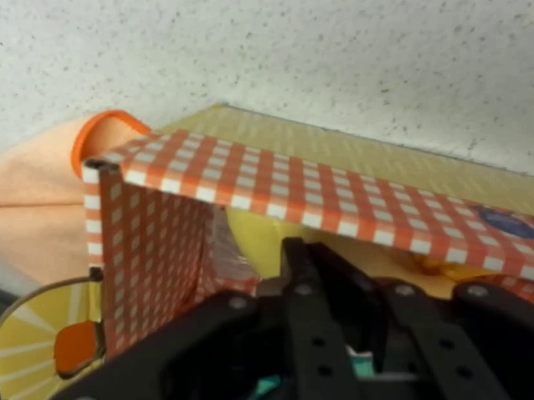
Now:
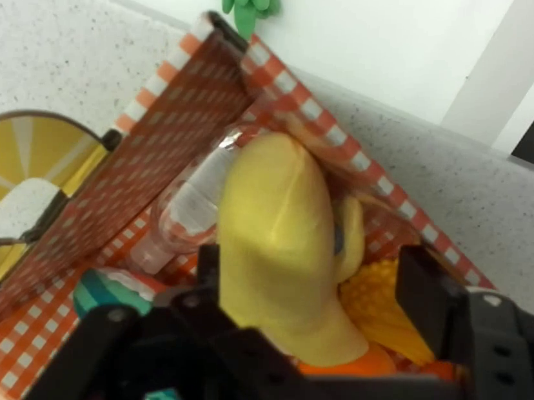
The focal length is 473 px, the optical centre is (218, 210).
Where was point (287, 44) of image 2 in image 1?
out of view
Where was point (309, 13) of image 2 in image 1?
out of view
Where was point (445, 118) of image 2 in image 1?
out of view
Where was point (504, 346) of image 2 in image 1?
on the gripper
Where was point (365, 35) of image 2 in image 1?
out of view
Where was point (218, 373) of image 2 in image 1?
on the gripper
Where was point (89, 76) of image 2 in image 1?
out of view
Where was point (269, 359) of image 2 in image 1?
on the gripper
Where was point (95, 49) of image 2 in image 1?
out of view
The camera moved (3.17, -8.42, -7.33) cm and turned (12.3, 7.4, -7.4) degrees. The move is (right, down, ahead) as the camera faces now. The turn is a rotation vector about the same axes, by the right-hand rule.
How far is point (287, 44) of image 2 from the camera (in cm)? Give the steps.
In image 1: out of view, so can't triangulate
Estimated depth ≈ 36.6 cm
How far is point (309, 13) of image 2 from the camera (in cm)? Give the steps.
In image 1: out of view, so can't triangulate
Estimated depth ≈ 35.5 cm
